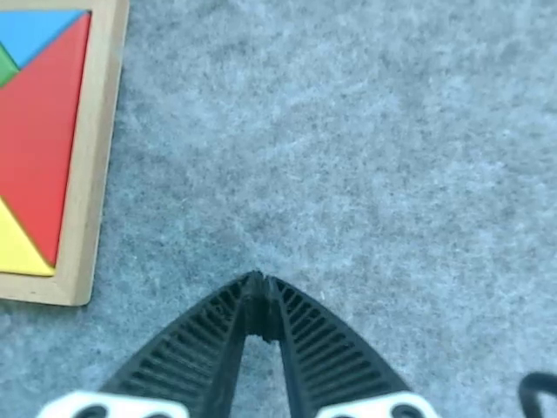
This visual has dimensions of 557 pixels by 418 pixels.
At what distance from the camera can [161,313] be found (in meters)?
0.141

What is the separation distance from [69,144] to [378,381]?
13.0 cm

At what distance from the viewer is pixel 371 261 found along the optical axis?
0.135 m

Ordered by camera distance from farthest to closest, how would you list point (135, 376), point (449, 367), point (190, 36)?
point (190, 36)
point (449, 367)
point (135, 376)

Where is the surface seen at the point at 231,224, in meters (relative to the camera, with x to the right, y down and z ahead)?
(-0.021, 0.005, 0.141)

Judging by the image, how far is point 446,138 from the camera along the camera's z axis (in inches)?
5.40

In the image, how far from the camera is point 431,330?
0.428ft

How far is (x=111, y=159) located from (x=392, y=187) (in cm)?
10.5

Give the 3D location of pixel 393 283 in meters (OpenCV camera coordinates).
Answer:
(0.036, 0.025, 0.134)

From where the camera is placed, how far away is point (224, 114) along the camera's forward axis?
0.479 ft

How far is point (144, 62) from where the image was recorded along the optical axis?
154 mm

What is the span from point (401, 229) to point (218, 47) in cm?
9.6

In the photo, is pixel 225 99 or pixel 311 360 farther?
pixel 225 99

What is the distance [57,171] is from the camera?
14.2cm

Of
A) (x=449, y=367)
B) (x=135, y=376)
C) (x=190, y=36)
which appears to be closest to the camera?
(x=135, y=376)

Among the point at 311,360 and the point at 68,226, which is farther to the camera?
the point at 68,226

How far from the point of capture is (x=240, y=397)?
13.4 centimetres

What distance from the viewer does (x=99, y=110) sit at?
0.476 ft

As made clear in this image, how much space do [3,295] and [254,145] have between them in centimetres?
10.3

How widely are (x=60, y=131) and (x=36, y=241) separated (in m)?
0.040

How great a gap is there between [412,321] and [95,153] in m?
0.127

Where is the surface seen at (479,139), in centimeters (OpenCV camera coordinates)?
(6.6, -2.4, 13.6)

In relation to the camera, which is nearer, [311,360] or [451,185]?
[311,360]
